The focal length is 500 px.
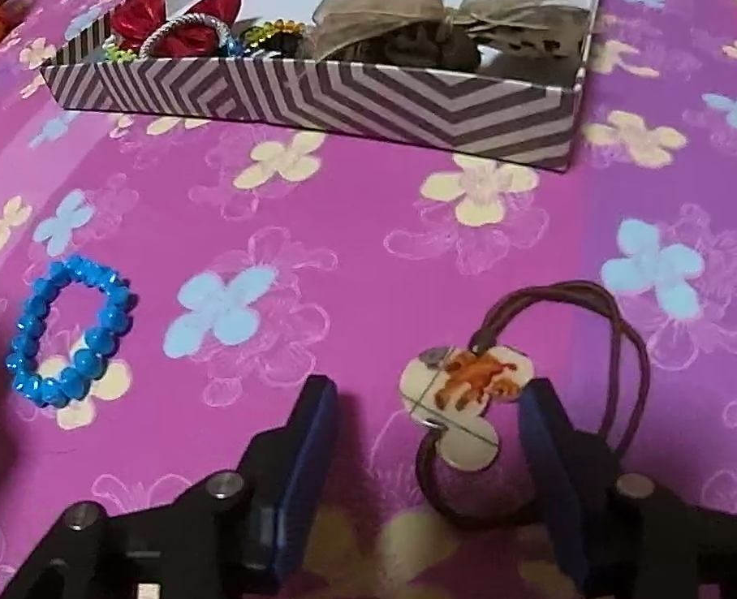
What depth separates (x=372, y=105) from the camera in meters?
0.180

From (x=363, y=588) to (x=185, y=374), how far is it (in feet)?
0.275

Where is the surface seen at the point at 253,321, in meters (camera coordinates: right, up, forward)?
(-0.037, -0.007, 0.157)

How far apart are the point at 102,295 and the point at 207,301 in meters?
0.050

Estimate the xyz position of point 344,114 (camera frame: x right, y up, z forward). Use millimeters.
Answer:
(-11, 74, 191)

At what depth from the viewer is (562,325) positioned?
0.448 feet

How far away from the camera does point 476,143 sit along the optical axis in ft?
0.578

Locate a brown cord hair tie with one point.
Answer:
(510, 397)

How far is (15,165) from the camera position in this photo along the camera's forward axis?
0.842ft

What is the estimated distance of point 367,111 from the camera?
0.184m

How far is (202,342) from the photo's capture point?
0.156 metres

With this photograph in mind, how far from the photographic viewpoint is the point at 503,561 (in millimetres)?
104

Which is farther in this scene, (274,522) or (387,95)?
(387,95)

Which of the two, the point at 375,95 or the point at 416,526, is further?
the point at 375,95

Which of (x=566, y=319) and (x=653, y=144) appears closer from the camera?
(x=566, y=319)

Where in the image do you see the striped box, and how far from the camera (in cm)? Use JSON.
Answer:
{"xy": [315, 96], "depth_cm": 18.8}

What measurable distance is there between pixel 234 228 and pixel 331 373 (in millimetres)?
74

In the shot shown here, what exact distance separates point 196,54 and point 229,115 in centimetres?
8.7

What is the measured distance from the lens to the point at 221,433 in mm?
136
